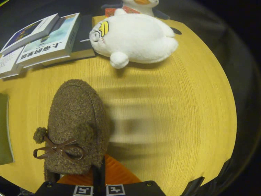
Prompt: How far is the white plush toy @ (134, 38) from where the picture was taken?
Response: 18.3 cm

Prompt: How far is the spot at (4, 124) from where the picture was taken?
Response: 16.9 cm

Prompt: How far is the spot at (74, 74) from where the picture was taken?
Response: 25.9 cm

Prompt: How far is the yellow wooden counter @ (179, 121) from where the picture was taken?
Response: 23.8 cm

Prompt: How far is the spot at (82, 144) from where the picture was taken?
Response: 8.8 cm

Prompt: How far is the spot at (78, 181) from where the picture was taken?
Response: 6.1 cm

